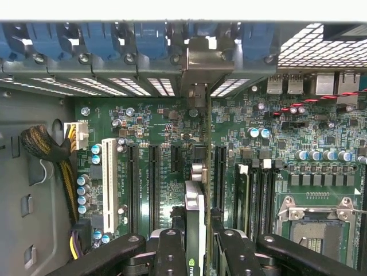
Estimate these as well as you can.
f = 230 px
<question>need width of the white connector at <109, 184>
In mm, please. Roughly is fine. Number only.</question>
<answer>13</answer>
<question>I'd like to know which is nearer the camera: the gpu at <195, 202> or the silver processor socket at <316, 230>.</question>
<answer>gpu</answer>
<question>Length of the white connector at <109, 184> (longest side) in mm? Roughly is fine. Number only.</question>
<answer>87</answer>
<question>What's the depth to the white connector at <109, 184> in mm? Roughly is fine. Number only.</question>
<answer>205</answer>
